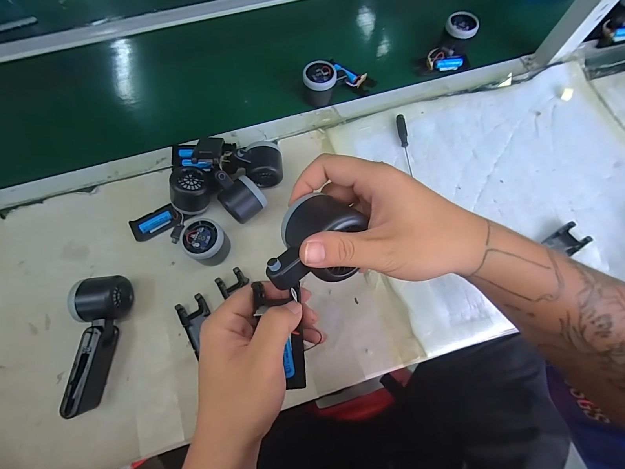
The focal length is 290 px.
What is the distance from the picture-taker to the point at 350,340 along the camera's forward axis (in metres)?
0.41

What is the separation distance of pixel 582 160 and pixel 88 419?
0.83 meters

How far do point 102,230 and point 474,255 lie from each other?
0.51 m

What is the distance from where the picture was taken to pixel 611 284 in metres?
0.20

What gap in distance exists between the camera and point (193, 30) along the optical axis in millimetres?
1217

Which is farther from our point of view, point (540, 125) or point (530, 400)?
point (540, 125)

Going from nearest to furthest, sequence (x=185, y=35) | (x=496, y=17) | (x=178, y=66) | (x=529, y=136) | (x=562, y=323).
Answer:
(x=562, y=323) < (x=529, y=136) < (x=496, y=17) < (x=185, y=35) < (x=178, y=66)

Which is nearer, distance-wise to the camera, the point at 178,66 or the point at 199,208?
the point at 199,208

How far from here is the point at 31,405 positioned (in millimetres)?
385

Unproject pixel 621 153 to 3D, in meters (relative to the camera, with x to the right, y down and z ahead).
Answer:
(0.518, -0.136, 0.486)

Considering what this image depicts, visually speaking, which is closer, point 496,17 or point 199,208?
point 199,208

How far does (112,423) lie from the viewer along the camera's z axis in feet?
1.23

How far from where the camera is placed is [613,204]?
461mm

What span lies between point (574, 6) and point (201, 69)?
53.39 inches

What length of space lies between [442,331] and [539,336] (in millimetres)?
187

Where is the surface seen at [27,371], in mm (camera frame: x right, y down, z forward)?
(-391, 188, 397)

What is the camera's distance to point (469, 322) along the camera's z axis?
0.41 metres

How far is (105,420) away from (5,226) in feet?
1.11

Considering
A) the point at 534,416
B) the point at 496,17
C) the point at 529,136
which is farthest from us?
the point at 496,17

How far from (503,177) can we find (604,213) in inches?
6.25

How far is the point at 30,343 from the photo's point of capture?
40.5 centimetres

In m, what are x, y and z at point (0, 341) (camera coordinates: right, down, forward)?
(-0.433, 0.149, 0.403)

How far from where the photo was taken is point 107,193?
47.6cm
